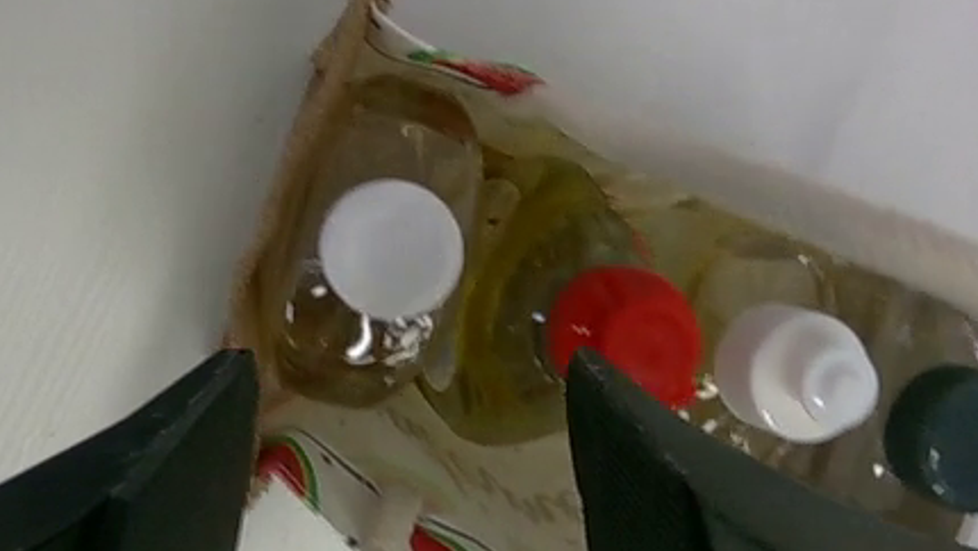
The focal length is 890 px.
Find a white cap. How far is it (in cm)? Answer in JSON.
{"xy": [390, 242], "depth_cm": 18.7}
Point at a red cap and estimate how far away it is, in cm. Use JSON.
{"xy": [626, 313], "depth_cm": 17.7}
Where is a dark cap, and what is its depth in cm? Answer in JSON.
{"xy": [965, 426], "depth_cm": 21.4}
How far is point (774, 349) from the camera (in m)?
0.204
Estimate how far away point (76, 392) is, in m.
0.361
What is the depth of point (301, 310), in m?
0.219
